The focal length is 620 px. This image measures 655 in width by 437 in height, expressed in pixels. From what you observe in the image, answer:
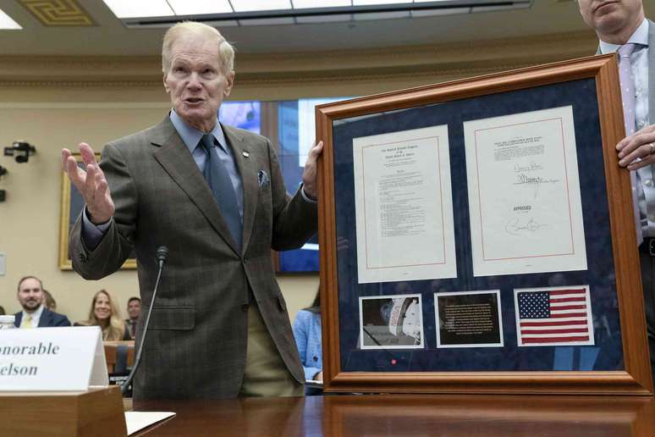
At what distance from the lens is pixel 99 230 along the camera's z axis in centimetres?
143

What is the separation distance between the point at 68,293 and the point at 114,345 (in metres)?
4.80

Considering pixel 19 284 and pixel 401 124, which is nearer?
pixel 401 124

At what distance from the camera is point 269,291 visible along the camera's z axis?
63.1 inches

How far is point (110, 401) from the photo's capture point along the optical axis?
2.60ft

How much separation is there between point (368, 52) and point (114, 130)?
3.37 m

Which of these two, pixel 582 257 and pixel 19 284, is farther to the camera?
pixel 19 284

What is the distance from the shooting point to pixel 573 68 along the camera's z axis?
4.07 ft

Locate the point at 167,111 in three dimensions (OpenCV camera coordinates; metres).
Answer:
(-2.02, -1.35, 7.88)

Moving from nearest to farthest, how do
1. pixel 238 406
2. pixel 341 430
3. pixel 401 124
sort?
pixel 341 430, pixel 238 406, pixel 401 124

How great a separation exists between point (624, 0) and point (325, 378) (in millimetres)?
1138

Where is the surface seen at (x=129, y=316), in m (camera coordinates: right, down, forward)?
(-2.37, 1.17, 7.47)

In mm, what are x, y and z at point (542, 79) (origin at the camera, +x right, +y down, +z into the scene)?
(433, -281, 1260)

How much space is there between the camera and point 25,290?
698 centimetres

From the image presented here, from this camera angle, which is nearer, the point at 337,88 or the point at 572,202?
the point at 572,202

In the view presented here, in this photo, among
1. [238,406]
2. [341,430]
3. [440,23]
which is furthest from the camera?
[440,23]

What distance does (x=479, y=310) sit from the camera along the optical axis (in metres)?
1.24

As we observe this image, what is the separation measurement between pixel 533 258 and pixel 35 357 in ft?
2.90

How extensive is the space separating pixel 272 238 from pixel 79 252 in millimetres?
523

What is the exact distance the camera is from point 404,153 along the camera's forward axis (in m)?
1.36

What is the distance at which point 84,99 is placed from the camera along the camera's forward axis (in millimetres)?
8078

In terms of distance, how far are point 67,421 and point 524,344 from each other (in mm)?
825

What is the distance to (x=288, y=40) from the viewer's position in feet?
24.3
